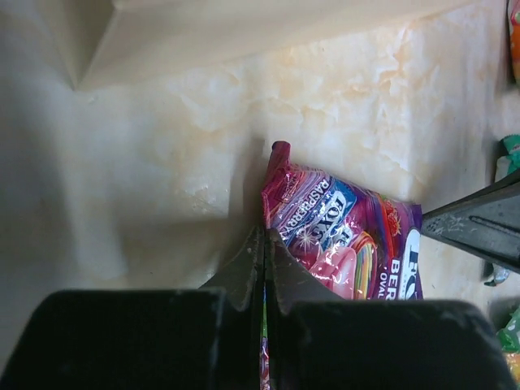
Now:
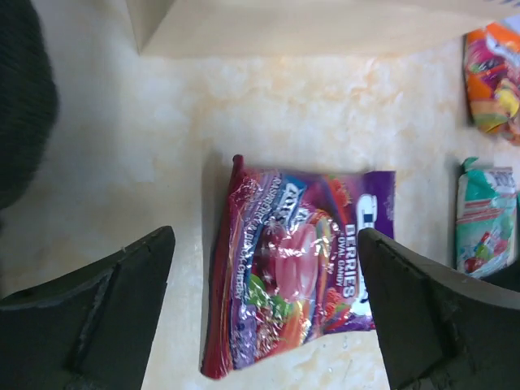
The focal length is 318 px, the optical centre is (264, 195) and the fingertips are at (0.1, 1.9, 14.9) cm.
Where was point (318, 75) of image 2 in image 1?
[338, 65]
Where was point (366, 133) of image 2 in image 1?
[398, 130]
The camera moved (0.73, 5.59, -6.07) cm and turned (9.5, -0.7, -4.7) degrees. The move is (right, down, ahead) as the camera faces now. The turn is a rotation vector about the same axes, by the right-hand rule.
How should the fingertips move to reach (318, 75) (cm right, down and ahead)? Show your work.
Match in image 1: (338, 65)
Lens distortion: small
Without the rotation = (338, 65) rotated by (-9.5, 0.7, 4.7) degrees = (346, 129)
Parallax in y = 129 − 75 = 54 px
Pixels from centre = 129 − 195 = -66 px
Depth = (focal length × move down − pixels from centre × move ahead) / parallax = (318 × 5.59 − (-66) × (-6.07)) / 54 = (1777.62 − 400.62) / 54 = 1377 / 54 = 25.5 cm
Right of the camera = (x − centre x) × depth / focal length = (318 − 264) × 25.5 / 318 = 4.3 cm
Down from the camera = (y − centre y) × depth / focal length = (75 − 195) × 25.5 / 318 = -9.6 cm
Offset = (right, down, depth) − fingertips = (4.3, -9.6, 25.5) − (0.1, 1.9, 14.9) = (4.2, -11.5, 10.6) cm
Between the fingers? no
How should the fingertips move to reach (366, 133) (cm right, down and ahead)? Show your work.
Match in image 1: (398, 130)
Lens distortion: small
Without the rotation = (398, 130) rotated by (-9.5, 0.7, 4.7) degrees = (403, 194)
Parallax in y = 194 − 133 = 61 px
Pixels from centre = 194 − 195 = -1 px
Depth = (focal length × move down − pixels from centre × move ahead) / parallax = (318 × 5.59 − (-1) × (-6.07)) / 61 = (1777.62 − 6.07) / 61 = 1771.55 / 61 = 29.0 cm
Right of the camera = (x − centre x) × depth / focal length = (366 − 264) × 29.0 / 318 = 9.3 cm
Down from the camera = (y − centre y) × depth / focal length = (133 − 195) × 29.0 / 318 = -5.7 cm
Offset = (right, down, depth) − fingertips = (9.3, -5.7, 29.0) − (0.1, 1.9, 14.9) = (9.2, -7.6, 14.1) cm
Between the fingers? no
